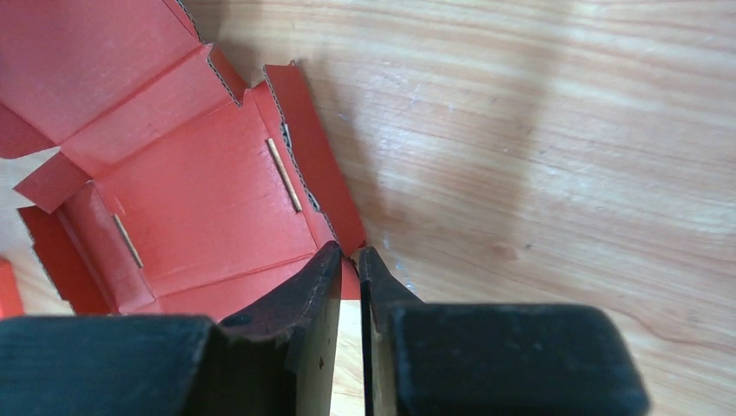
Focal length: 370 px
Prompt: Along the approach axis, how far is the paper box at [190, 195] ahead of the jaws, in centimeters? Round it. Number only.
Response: 4

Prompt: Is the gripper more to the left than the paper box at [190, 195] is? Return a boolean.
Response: false

